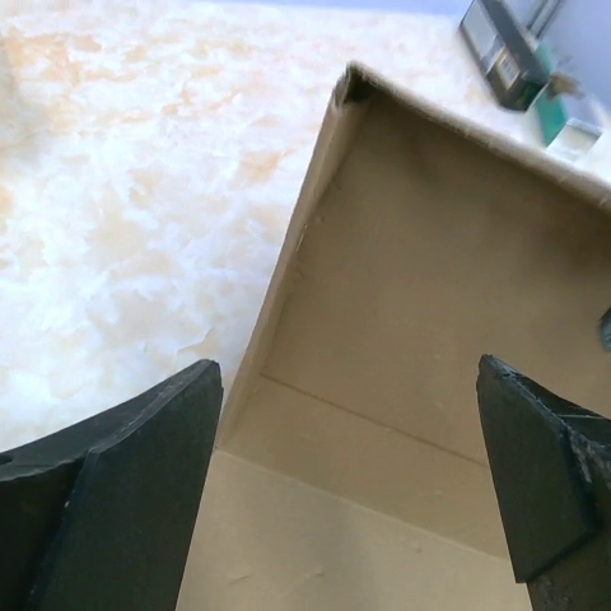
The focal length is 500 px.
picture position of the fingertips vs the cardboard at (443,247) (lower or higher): lower
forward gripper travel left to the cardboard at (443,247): 8.1 cm
